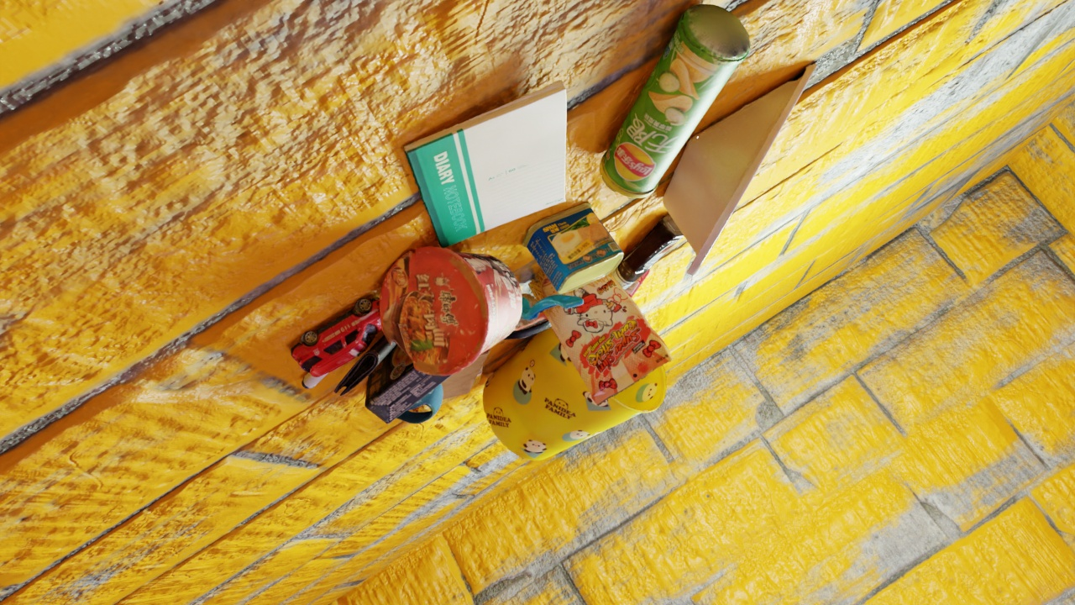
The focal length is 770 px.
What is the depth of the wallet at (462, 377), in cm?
113.9
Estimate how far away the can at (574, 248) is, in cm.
96.9
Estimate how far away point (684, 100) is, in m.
0.75
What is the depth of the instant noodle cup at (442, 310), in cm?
85.4
